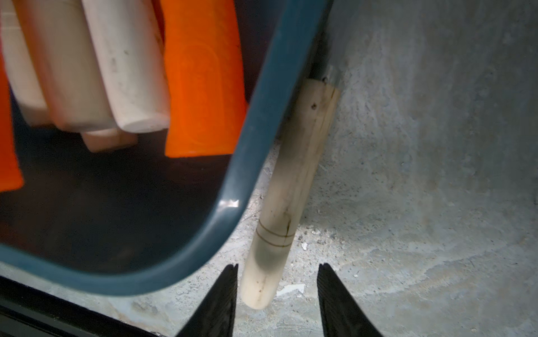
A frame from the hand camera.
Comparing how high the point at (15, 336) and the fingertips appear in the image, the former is lower.
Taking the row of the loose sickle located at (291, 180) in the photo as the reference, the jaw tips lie below it.
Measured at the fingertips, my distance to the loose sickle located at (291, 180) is 0.045 meters.
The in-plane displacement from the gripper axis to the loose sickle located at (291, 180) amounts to 0.008 meters right and 0.038 meters up.
